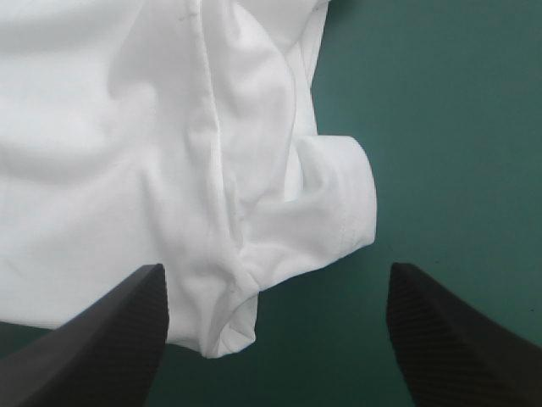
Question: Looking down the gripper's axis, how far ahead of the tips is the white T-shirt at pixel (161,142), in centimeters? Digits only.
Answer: 9.9

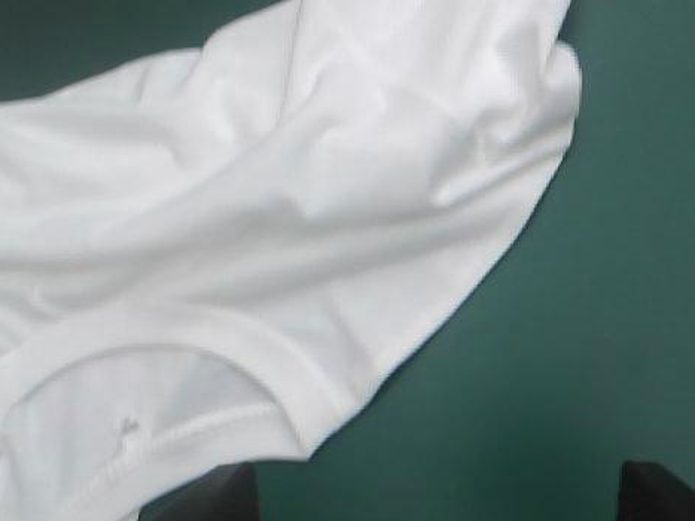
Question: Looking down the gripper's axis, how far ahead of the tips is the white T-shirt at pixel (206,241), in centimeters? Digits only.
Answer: 23.2

